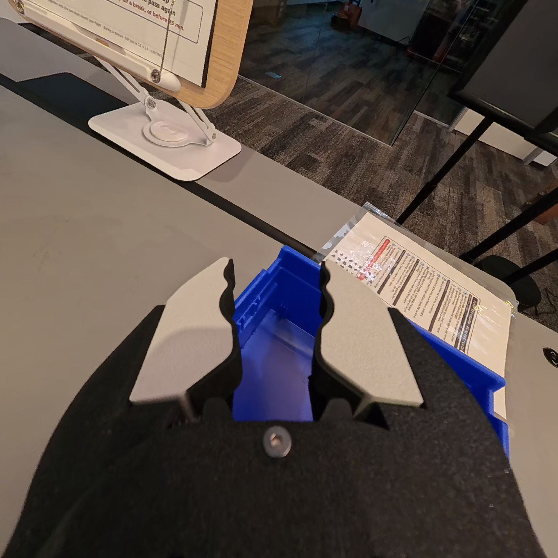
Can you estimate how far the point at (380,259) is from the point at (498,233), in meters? Around 0.41 meters.
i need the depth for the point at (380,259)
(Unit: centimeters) It's about 38 centimeters away.
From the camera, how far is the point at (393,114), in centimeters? Looks like 280 centimeters.
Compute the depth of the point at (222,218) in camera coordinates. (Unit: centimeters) Close to 35 centimeters.
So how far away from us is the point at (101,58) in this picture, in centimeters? It's roughly 28 centimeters from the lens.
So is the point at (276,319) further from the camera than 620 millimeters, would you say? no
